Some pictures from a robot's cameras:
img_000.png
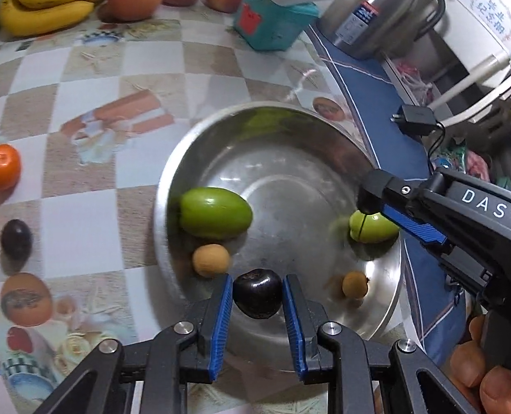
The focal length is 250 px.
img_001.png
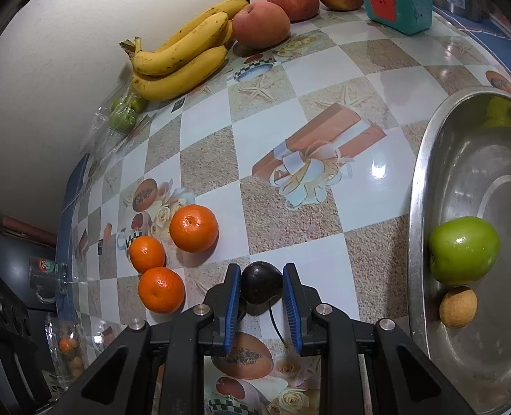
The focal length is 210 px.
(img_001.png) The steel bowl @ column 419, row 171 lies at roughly 8.2 cm from the camera.
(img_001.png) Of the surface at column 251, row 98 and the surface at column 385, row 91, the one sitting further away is the surface at column 251, row 98.
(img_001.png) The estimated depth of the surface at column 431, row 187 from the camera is 8.2 cm.
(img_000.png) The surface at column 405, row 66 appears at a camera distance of 47.1 cm.
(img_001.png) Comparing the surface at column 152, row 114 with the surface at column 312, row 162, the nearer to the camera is the surface at column 312, row 162.
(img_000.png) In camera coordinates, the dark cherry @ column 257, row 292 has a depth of 11.8 cm.
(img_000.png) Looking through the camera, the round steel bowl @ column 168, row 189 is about 15.4 cm away.
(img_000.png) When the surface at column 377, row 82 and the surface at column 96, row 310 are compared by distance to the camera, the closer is the surface at column 96, row 310.
